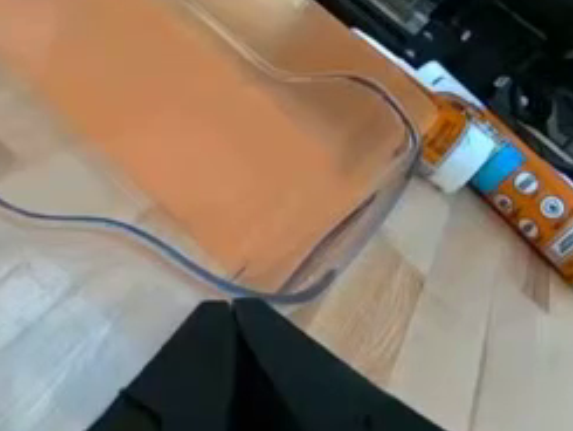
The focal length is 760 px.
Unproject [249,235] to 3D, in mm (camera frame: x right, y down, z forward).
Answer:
(-18, 9, 337)

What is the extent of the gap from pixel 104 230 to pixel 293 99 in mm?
97

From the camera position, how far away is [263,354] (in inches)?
3.36

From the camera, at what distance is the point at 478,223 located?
58.8cm

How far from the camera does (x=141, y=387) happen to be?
0.075 metres

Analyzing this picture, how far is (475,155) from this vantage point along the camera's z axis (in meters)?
0.579

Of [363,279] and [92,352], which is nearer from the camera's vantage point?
[92,352]

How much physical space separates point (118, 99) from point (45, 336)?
12.7cm

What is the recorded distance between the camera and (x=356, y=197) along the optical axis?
0.321 meters

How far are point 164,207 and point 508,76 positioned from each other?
471 mm

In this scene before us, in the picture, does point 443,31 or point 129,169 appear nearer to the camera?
point 129,169

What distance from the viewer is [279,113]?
0.319 meters

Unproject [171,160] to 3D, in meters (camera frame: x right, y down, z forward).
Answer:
(-0.052, -0.025, 0.336)

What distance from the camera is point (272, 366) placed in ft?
0.271

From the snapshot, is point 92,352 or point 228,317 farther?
point 92,352

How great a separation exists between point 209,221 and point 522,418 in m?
0.208

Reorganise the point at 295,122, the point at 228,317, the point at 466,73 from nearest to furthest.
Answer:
the point at 228,317
the point at 295,122
the point at 466,73

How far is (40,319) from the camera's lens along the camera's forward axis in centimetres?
25.2

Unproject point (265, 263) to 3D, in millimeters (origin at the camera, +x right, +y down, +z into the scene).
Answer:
(-10, 21, 338)

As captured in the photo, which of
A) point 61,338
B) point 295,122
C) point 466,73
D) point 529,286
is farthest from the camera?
point 466,73

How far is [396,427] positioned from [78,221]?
9.79 inches

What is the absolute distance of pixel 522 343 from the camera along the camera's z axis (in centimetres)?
48.8

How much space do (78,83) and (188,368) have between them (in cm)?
28.1
